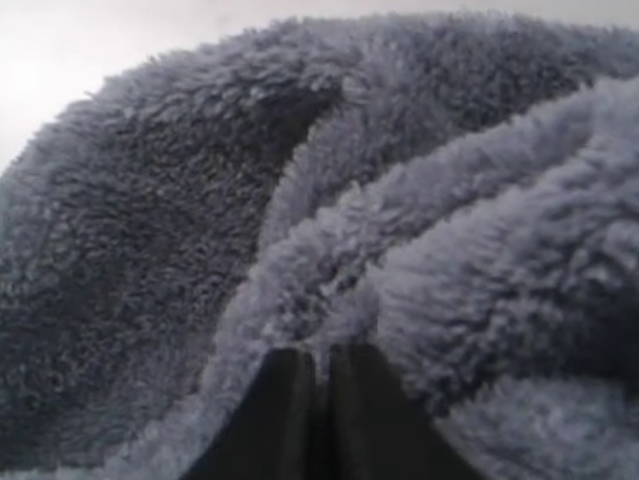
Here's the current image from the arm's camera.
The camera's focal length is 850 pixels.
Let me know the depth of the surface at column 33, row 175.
About 157 mm from the camera.

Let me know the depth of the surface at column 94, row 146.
About 161 mm from the camera.

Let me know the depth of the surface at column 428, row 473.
About 82 mm from the camera.

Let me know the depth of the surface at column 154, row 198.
About 166 mm from the camera.

